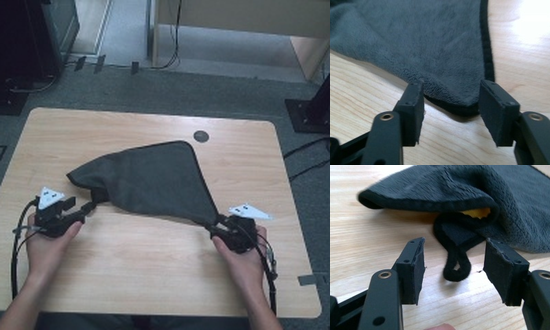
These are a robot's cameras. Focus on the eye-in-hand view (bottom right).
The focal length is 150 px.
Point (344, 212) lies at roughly 0.161 meters from the camera.
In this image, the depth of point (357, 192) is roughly 0.184 meters.
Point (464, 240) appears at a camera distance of 0.166 meters.
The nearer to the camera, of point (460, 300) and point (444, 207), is point (460, 300).
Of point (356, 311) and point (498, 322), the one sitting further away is point (498, 322).
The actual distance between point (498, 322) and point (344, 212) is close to 0.187 meters.
